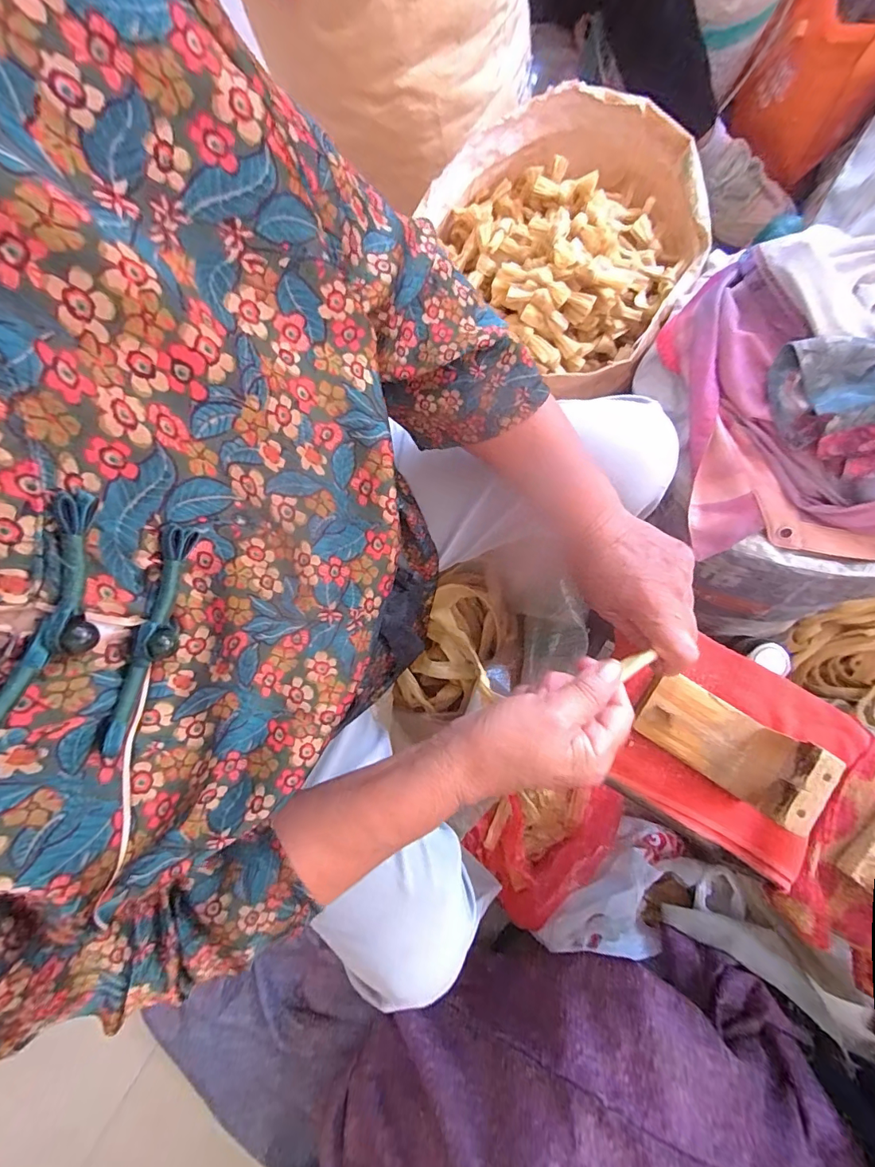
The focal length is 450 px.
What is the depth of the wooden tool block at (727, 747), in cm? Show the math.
Edges: (645, 700), (827, 803)
Physical size: about 15.8 cm
Size in pixels = sqrt((827 - 645)^2 + (803 - 700)^2) = 209 px
Distance = focal length * physical size / size in pixels = 450 * 15.8 / 209 = 34.0 cm
